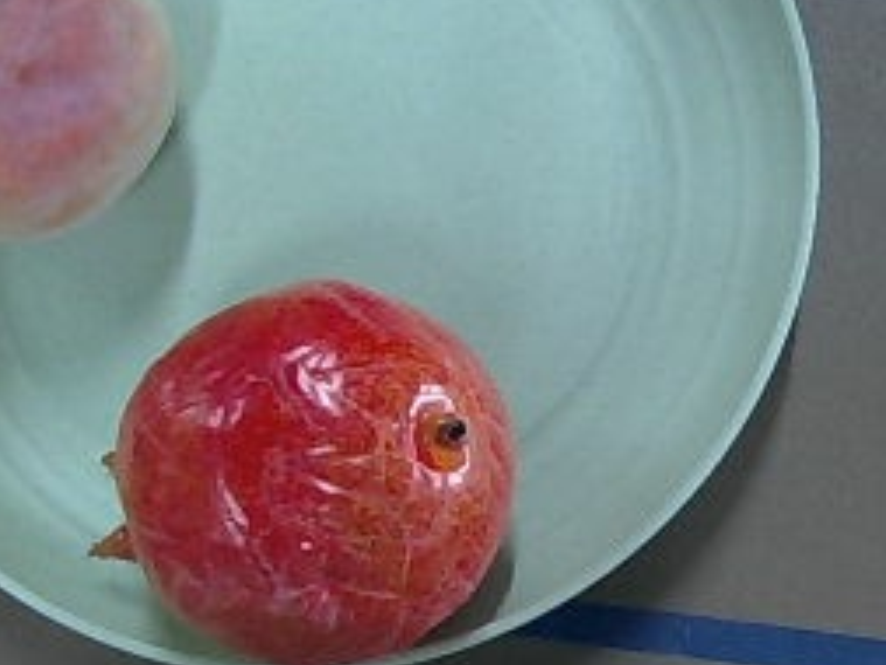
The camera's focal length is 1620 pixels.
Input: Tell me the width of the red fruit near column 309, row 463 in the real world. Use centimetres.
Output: 7.7
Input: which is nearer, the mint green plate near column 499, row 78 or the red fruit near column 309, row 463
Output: red fruit
